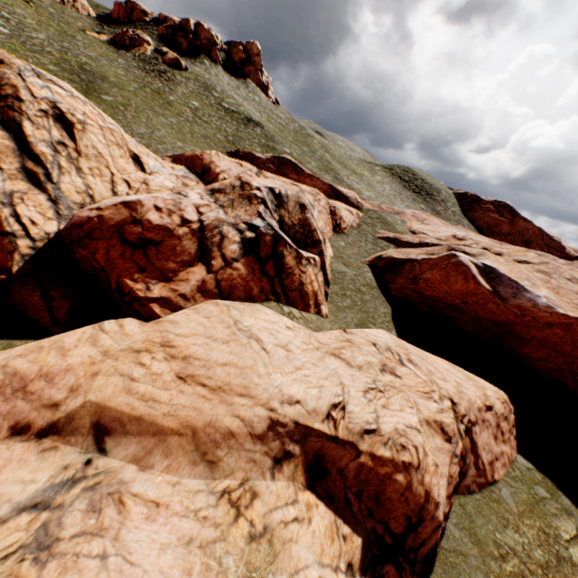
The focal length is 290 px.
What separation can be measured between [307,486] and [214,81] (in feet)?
197

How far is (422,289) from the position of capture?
2405 centimetres

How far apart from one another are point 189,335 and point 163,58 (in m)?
53.8

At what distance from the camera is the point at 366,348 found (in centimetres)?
1421

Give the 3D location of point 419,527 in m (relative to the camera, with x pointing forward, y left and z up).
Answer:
(9.53, -4.30, -7.88)

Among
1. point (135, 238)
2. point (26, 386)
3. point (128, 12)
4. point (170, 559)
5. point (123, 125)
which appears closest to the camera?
point (170, 559)

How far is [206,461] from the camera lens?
8922mm

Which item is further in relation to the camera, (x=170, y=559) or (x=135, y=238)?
(x=135, y=238)

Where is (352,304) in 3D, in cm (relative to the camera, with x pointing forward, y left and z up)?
(2203, -485, -120)

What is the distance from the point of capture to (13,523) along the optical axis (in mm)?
6320

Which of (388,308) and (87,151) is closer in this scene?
(87,151)

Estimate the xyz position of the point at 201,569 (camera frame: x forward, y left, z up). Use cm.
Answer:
(639, 193, -620)

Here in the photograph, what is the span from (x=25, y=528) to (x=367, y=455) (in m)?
8.84

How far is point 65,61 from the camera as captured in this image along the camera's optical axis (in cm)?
3322

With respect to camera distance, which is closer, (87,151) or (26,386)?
(26,386)

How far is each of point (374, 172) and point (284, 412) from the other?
5779cm

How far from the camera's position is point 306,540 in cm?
784

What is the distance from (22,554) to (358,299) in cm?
2079

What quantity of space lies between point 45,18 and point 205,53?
912 inches

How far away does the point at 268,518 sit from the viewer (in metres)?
7.87

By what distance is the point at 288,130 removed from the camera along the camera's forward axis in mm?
53594

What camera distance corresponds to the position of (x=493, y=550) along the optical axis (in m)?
11.8

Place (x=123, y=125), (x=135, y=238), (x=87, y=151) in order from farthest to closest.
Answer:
1. (x=123, y=125)
2. (x=87, y=151)
3. (x=135, y=238)
